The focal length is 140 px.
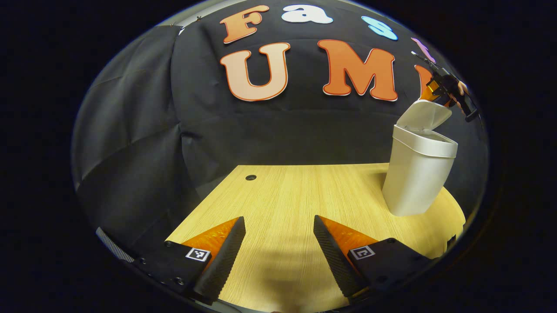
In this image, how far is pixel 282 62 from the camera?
0.459 metres

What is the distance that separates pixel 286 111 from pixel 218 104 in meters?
0.349

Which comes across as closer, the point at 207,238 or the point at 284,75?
the point at 207,238

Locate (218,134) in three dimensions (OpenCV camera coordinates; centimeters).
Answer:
(-31.2, -13.3, 66.7)

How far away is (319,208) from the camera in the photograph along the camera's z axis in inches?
15.80

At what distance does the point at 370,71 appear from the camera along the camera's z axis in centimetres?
38.5

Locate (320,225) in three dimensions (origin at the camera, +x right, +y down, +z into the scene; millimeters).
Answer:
(43, 80, 123)

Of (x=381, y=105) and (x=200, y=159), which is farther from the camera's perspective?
(x=200, y=159)

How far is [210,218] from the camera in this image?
1.229ft

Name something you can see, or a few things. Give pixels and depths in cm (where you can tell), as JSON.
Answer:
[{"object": "garbage bin", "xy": [418, 174]}, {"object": "desktop", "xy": [304, 204], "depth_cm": 42.7}]

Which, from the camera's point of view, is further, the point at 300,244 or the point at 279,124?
the point at 279,124

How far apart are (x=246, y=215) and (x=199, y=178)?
474 mm

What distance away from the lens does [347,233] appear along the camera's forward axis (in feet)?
0.319

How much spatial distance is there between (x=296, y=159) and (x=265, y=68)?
50.9 cm

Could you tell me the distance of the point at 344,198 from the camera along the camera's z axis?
42.2 cm

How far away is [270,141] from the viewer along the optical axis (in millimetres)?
660

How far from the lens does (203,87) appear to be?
1.763 ft

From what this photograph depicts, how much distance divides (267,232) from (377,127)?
2.061 feet
